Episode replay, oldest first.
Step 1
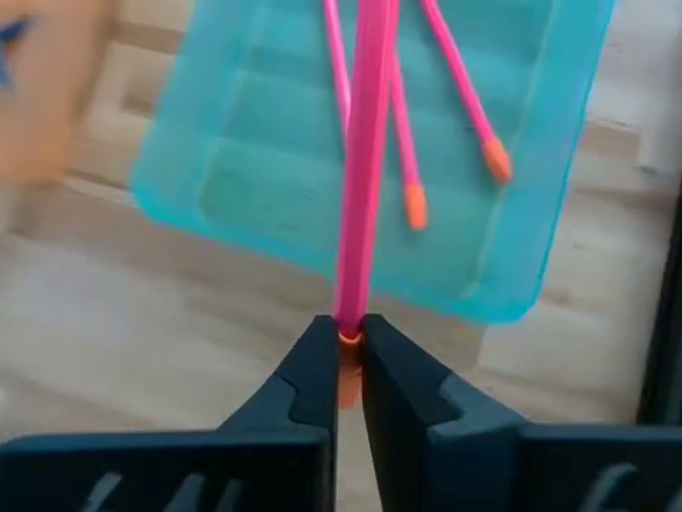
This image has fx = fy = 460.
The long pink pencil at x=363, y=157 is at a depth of 10 centimeters.
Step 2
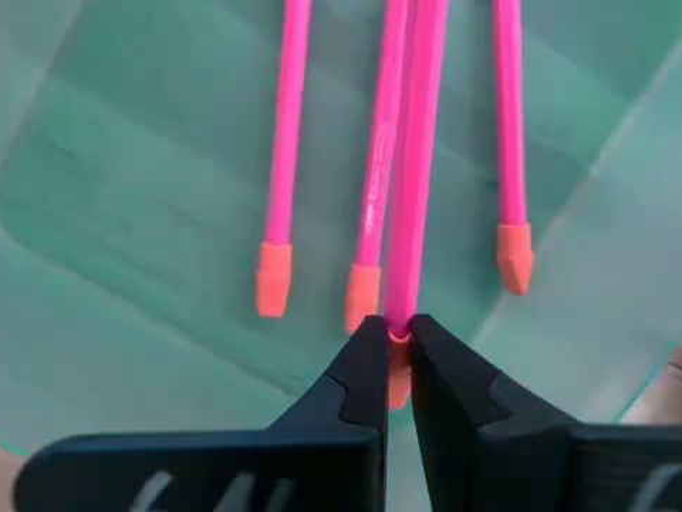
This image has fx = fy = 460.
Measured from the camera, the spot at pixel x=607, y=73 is 15 centimeters away.
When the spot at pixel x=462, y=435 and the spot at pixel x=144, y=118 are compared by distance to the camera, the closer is the spot at pixel x=462, y=435.
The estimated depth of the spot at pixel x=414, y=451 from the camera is 18 centimeters.
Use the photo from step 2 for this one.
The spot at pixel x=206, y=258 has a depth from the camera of 16 centimeters.
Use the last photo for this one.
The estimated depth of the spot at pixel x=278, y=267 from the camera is 15 centimeters.
